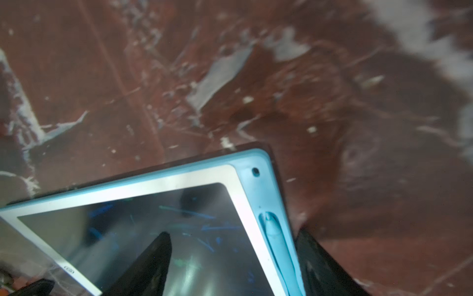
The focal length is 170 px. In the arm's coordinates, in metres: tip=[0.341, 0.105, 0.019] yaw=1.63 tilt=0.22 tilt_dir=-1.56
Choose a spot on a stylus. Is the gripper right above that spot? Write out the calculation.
Stylus: pixel (273, 230)
Going straight down, the gripper lands at: (236, 230)
Offset right in the picture ≈ 0.022 m
Offset up in the picture ≈ 0.007 m
Picture right, in the arm's axes = (cos(yaw), sin(yaw)) = (cos(1.63), sin(1.63)) = (-0.059, 0.998)
Picture up, in the arm's axes = (-sin(yaw), cos(yaw)) = (-0.998, -0.059)
Move = offset right × picture right + offset up × picture up = 0.022 × (-0.059, 0.998) + 0.007 × (-0.998, -0.059) = (-0.008, 0.022) m
Goal = tip + move = (0.341, 0.105) + (-0.008, 0.022) = (0.333, 0.127) m
Length of the move = √((-0.008)² + 0.022²) = 0.023 m
Lined up (within 0.02 m)? 0.023 ≥ 0.02, so no
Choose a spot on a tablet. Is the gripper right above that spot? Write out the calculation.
Tablet: pixel (212, 200)
Going straight down, the gripper lands at: (236, 230)
Offset right in the picture ≈ -0.013 m
Offset up in the picture ≈ 0.020 m
Picture right, in the arm's axes = (cos(yaw), sin(yaw)) = (cos(1.63), sin(1.63)) = (-0.059, 0.998)
Picture up, in the arm's axes = (-sin(yaw), cos(yaw)) = (-0.998, -0.059)
Move = offset right × picture right + offset up × picture up = -0.013 × (-0.059, 0.998) + 0.020 × (-0.998, -0.059) = (-0.019, -0.014) m
Goal = tip + move = (0.341, 0.105) + (-0.019, -0.014) = (0.322, 0.091) m
Length of the move = √((-0.019)² + (-0.014)²) = 0.024 m
Lined up (within 0.02 m)? 0.024 ≥ 0.02, so no
